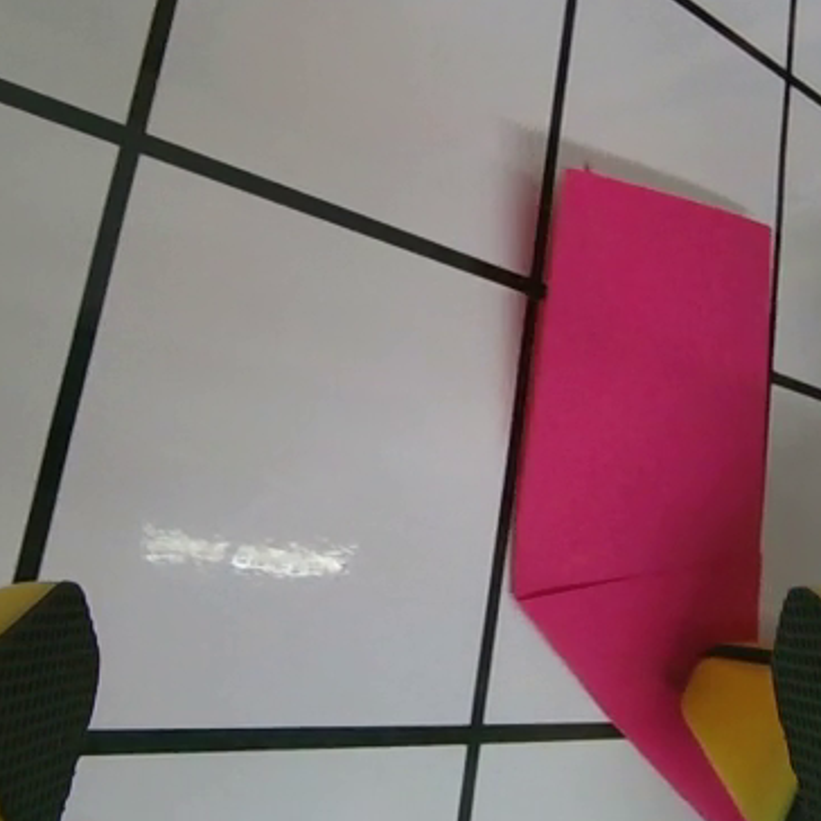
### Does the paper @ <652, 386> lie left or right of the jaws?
Right for the paper @ <652, 386>.

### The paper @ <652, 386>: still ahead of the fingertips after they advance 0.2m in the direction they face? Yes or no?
No

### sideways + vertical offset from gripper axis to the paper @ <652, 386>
It's 0.059m to the right and 0.053m down in the gripper's frame.

